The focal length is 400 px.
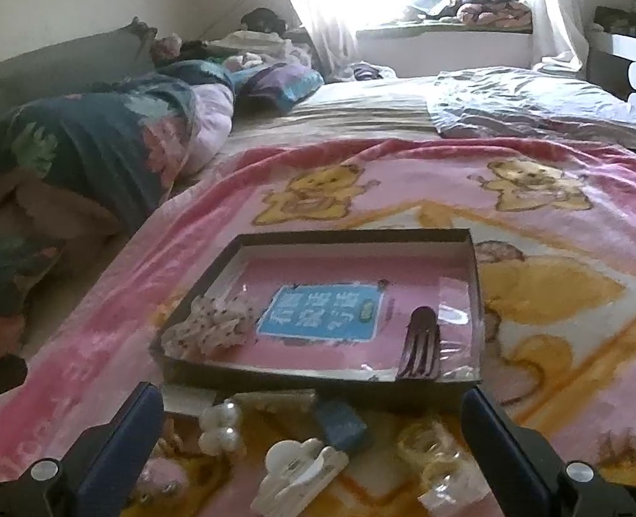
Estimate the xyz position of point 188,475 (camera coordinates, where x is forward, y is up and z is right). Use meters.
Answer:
(0.265, -0.171, -0.103)

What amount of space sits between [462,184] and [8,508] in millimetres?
662

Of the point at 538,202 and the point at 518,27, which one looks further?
the point at 518,27

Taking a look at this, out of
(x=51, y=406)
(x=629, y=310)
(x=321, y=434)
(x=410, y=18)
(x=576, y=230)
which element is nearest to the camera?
(x=321, y=434)

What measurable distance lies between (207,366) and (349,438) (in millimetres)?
139

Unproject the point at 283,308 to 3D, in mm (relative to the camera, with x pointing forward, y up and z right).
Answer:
(425, -54, -38)

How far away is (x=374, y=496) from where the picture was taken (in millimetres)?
230

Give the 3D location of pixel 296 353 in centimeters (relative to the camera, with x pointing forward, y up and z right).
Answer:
(36.6, -9.0, -2.1)

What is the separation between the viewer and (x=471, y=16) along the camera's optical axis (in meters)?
2.270

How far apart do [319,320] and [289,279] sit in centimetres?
9.1

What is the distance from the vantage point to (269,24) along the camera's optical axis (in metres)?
2.429

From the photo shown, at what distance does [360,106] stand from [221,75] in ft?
1.571

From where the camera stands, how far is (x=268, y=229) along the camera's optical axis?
600 mm

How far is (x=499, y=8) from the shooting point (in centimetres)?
216.3

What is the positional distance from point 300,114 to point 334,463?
1227 mm

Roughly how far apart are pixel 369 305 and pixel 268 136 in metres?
0.848

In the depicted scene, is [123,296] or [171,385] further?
[123,296]

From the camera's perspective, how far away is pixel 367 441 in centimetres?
27.1

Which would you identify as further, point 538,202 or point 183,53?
point 183,53

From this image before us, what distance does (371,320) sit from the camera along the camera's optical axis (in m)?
0.384

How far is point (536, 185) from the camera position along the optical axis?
571 millimetres

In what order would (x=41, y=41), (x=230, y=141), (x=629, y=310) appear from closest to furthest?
1. (x=629, y=310)
2. (x=230, y=141)
3. (x=41, y=41)

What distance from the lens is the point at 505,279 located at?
0.403 meters
